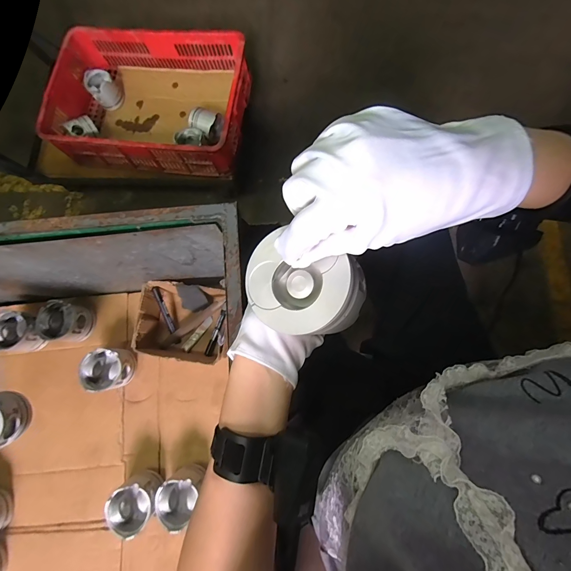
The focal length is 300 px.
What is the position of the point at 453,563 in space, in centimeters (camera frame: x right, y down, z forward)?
(7.8, 12.9, 14.1)

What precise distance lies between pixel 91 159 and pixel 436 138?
116.3 centimetres

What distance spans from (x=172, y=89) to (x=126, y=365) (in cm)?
93.4

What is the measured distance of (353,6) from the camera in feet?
4.26

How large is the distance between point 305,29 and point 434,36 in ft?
1.79

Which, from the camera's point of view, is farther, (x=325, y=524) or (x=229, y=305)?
(x=229, y=305)

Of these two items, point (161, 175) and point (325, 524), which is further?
point (161, 175)

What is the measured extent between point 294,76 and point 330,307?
145.1cm

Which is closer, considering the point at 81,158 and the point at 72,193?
the point at 81,158

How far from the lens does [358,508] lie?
0.22m

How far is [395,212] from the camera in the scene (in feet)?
0.58

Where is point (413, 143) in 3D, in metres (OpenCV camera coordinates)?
(0.072, -0.080, 0.172)

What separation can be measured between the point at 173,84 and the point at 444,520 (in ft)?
4.28

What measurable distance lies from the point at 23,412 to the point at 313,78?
1488mm

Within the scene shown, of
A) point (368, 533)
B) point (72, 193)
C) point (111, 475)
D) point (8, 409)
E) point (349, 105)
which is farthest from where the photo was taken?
point (349, 105)

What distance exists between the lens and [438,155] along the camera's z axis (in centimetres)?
17.2

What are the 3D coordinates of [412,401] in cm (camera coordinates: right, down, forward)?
(13.5, 12.3, 32.3)

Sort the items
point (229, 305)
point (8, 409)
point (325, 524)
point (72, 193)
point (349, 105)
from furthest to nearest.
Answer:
point (349, 105)
point (72, 193)
point (8, 409)
point (229, 305)
point (325, 524)

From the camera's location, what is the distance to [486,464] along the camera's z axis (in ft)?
0.56

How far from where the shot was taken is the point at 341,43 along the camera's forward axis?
1281mm

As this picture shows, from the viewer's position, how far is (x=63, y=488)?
693 millimetres

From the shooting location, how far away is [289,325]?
0.25 meters

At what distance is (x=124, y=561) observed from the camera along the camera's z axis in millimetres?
666
